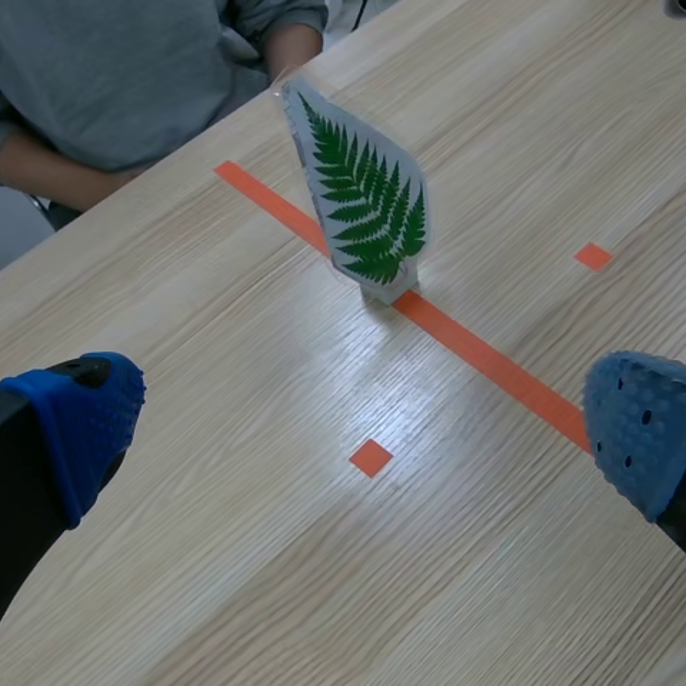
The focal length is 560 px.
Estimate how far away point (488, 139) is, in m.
0.490
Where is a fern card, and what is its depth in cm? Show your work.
Pixel: (366, 185)
Edge pixels: (342, 108), (401, 293)
Size in the image = √((401 − 342)² + (293 − 108)²) = 194 px
Real size ≈ 13.5 cm
Distance from the camera = focal length × real size ÷ size in the image = 560 × 13.5 ÷ 194 = 39.0 cm
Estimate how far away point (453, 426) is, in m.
0.353
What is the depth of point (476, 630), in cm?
29.0
